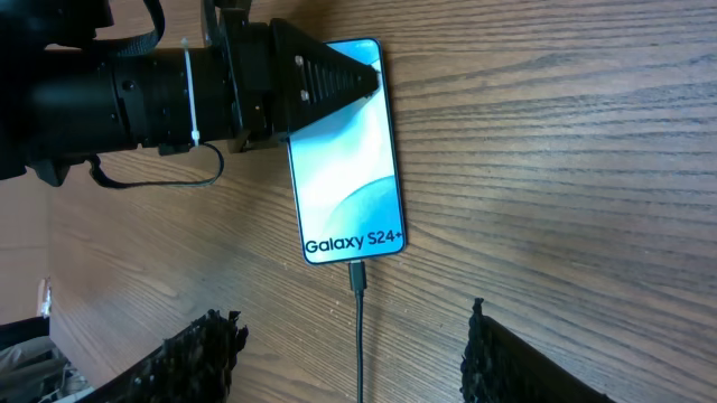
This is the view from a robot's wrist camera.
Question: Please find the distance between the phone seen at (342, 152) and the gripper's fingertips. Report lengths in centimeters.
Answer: 18.9cm.

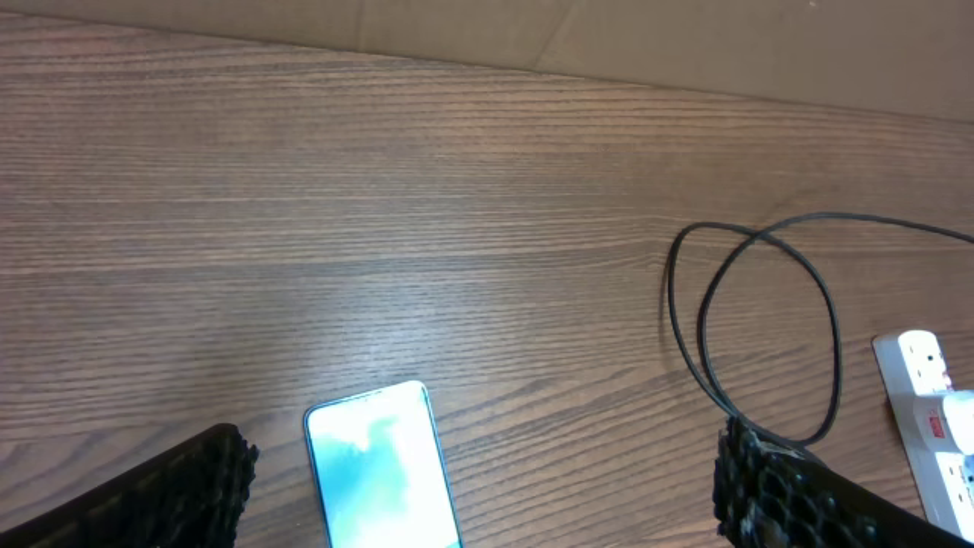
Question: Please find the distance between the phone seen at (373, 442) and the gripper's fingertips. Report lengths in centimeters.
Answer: 22.7cm.

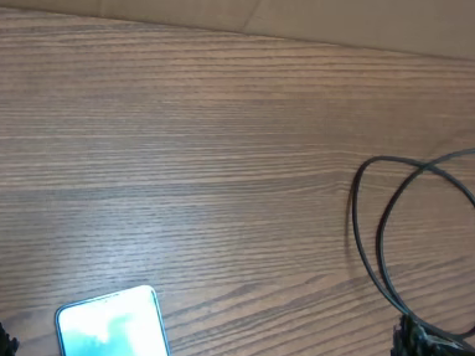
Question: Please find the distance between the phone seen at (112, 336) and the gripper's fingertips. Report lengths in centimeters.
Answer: 22.7cm.

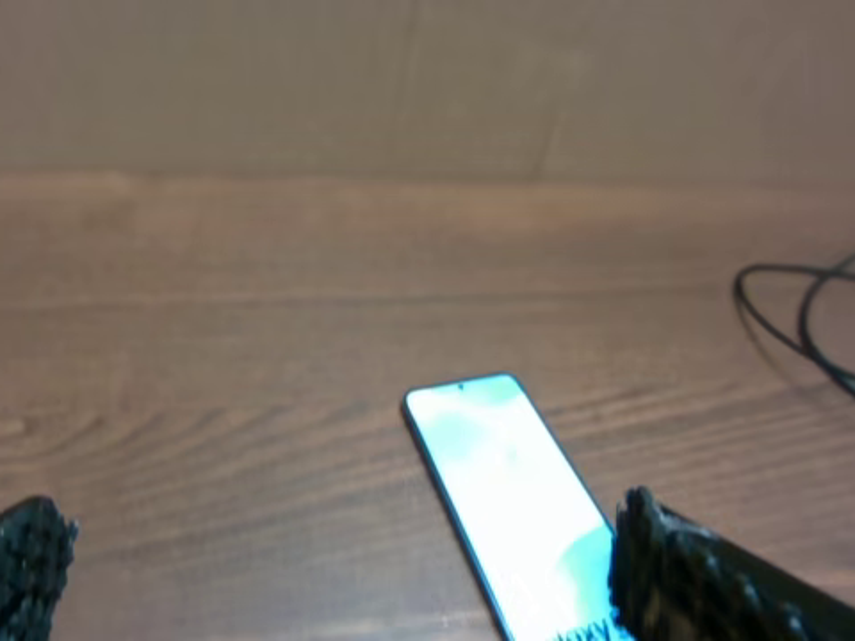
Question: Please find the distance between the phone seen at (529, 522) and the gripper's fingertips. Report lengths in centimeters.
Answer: 22.2cm.

